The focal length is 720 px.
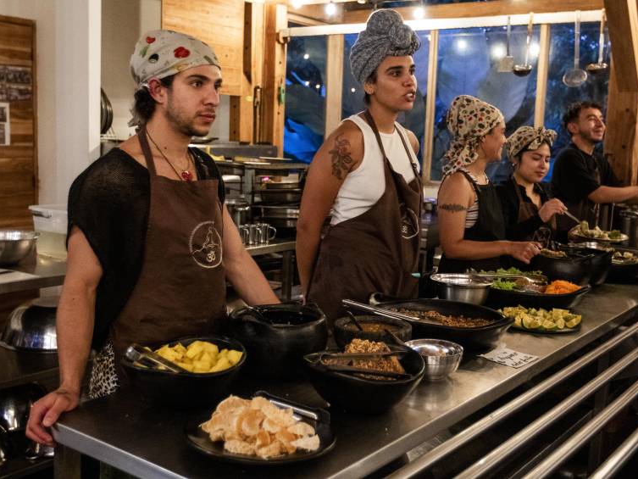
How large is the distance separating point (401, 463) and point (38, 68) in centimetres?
524

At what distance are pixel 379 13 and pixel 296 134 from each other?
7.63m

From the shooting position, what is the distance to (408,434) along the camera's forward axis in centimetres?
159

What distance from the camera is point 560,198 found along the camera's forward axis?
5.46m

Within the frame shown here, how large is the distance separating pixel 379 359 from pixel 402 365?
0.22ft

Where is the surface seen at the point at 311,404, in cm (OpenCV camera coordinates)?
(-2, 39, 172)

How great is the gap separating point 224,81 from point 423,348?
250 inches

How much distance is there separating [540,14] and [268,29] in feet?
10.7

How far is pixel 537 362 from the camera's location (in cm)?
218

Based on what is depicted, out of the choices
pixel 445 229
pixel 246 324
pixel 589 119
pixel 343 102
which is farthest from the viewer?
pixel 343 102

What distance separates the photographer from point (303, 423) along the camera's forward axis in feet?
4.77

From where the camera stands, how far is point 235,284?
7.93 ft

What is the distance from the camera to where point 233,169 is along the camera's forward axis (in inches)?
223

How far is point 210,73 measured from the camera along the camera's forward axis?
7.16 ft

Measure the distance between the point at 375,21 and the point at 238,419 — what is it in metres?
1.89

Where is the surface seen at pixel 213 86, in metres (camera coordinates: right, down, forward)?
(-0.32, -0.46, 2.20)

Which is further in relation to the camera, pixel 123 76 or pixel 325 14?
pixel 325 14

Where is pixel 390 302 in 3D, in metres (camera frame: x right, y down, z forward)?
(0.24, 0.21, 2.44)

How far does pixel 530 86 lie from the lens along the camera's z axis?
28.5ft

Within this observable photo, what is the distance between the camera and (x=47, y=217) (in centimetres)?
432

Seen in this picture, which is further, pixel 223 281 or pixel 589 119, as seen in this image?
pixel 589 119

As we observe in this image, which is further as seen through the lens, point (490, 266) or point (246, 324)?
point (490, 266)

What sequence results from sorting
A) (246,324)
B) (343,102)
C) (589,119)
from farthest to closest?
(343,102) > (589,119) > (246,324)
